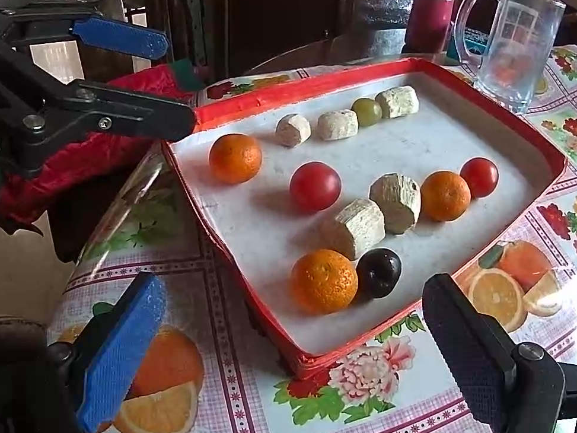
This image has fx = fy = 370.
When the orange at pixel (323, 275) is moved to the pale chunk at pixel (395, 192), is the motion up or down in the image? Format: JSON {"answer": "up"}
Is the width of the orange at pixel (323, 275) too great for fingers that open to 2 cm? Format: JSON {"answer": true}
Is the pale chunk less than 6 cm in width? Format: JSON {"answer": true}
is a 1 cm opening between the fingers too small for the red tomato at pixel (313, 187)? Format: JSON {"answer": true}
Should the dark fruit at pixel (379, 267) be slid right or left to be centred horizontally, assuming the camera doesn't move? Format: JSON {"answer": "left"}
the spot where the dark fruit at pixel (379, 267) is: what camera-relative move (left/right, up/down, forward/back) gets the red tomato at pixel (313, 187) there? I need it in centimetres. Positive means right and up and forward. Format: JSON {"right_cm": 3.3, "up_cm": -4.1, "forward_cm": -4.0}
